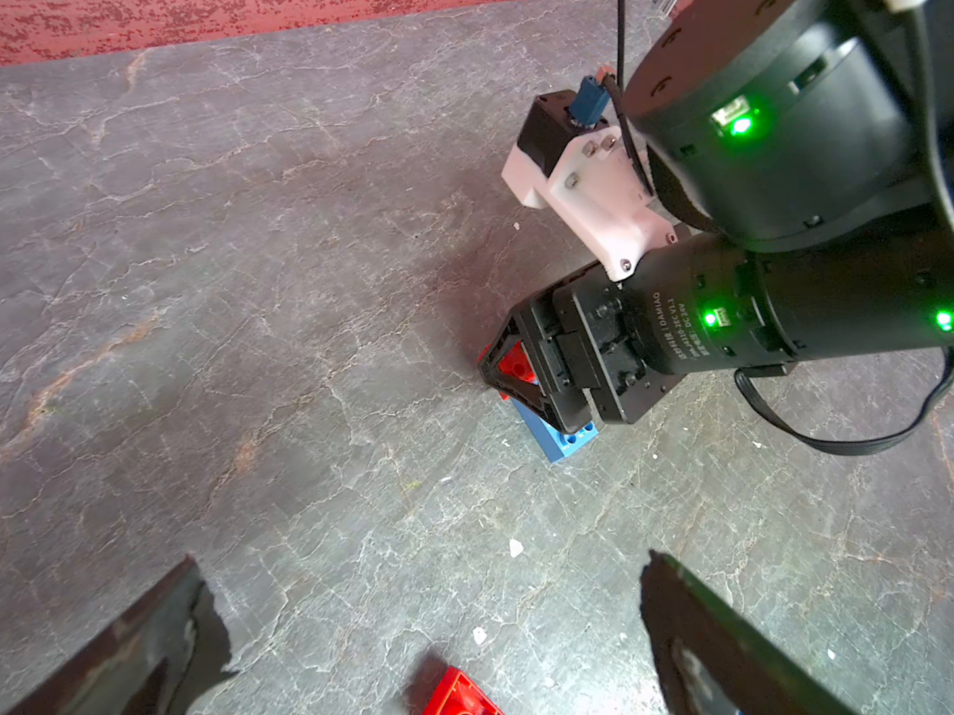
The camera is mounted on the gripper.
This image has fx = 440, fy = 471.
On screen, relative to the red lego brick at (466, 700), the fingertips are higher.
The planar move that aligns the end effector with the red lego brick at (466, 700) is 2.0 centimeters right and 15.6 centimeters down.
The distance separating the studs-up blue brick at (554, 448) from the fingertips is 20.9 centimeters.
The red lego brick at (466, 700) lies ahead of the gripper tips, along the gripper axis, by 5.2 centimeters.
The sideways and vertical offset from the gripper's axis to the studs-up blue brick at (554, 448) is 8.4 centimeters right and 10.6 centimeters down.
